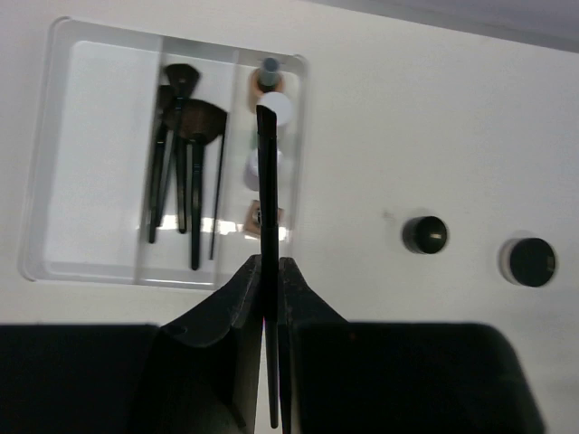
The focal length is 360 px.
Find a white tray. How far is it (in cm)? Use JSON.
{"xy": [87, 226], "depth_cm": 38.0}
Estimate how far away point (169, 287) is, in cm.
38.9
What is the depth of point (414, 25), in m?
0.456
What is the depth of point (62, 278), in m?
0.375
